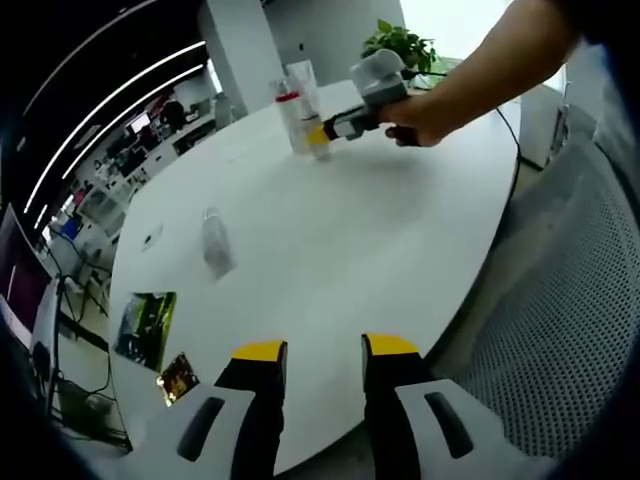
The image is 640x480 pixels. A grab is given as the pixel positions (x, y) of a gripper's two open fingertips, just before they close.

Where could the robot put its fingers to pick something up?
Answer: [[200, 248], [236, 226]]

